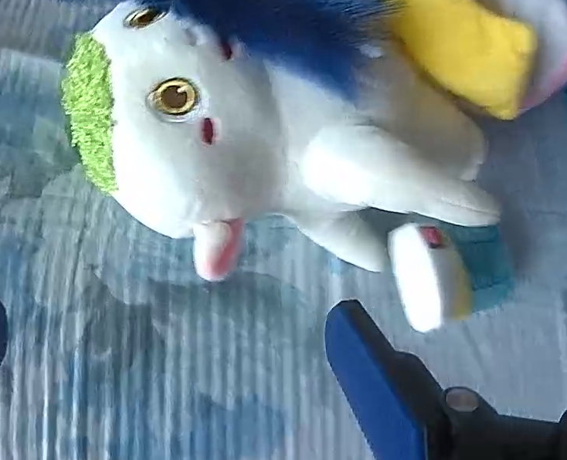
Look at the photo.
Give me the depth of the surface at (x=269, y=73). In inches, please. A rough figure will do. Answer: Approximately 9 inches.
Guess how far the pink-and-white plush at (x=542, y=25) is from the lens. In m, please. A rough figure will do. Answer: I'd estimate 0.30 metres.
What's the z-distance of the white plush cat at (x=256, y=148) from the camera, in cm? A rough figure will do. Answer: About 22 centimetres from the camera.
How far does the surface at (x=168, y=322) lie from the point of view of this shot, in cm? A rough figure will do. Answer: The depth is 26 centimetres.
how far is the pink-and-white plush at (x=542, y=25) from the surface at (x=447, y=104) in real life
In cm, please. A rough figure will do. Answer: Close to 12 centimetres.
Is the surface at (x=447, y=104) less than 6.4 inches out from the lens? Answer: no
